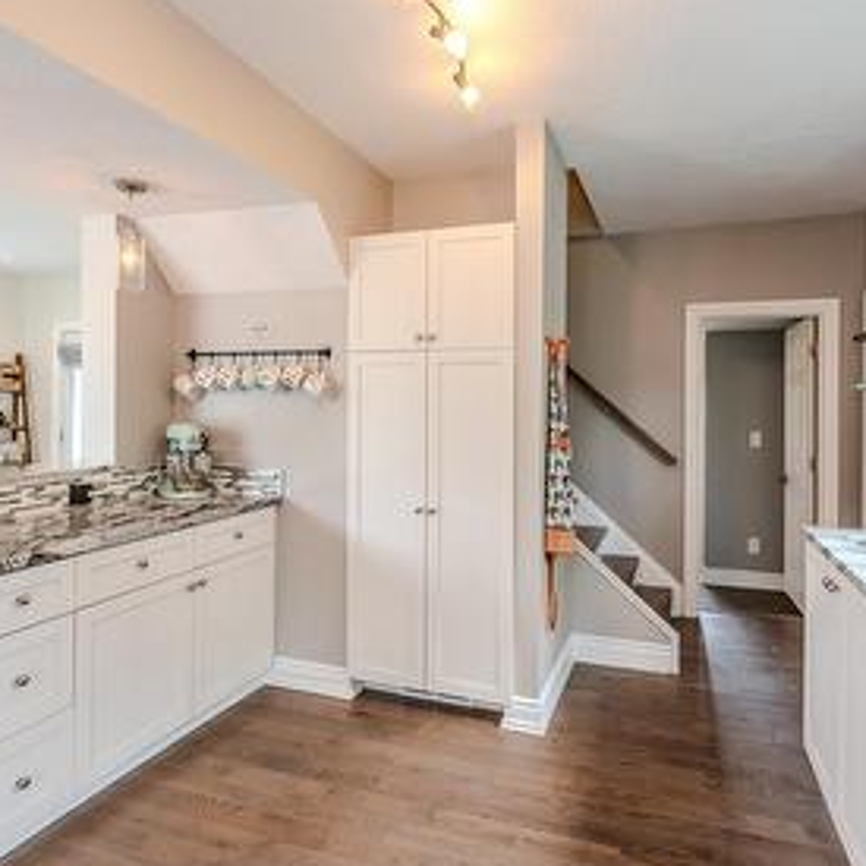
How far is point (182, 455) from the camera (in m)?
3.03
